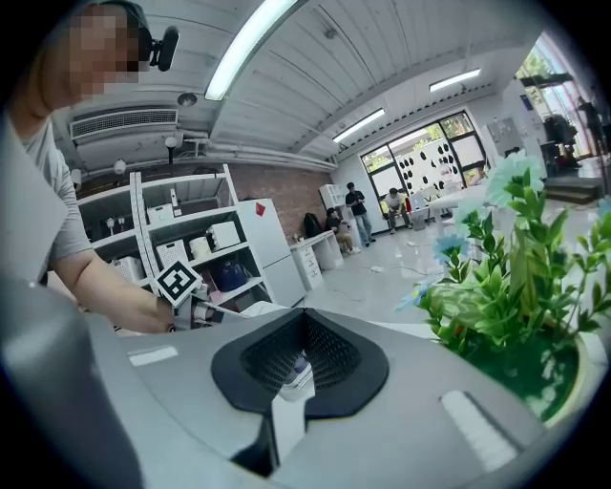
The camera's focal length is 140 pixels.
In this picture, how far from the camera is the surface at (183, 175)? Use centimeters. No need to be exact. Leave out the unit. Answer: 163
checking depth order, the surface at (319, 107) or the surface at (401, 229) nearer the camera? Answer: surface at (319, 107)
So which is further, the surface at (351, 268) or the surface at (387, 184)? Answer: surface at (387, 184)
